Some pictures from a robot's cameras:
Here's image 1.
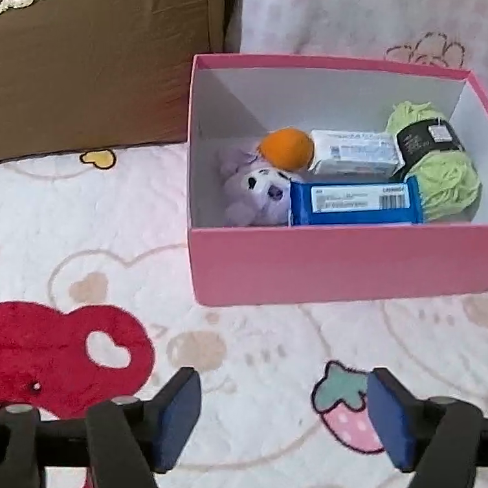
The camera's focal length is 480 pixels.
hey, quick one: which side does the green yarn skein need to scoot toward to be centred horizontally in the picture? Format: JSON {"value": "left"}
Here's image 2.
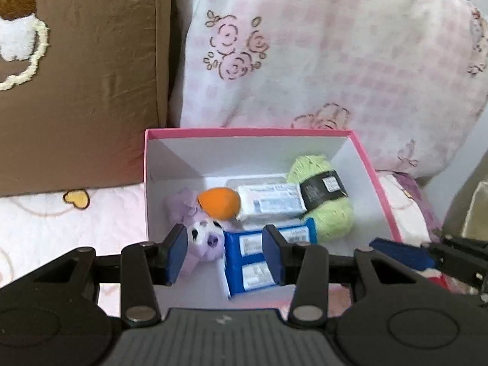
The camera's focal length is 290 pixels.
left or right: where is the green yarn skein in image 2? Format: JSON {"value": "right"}
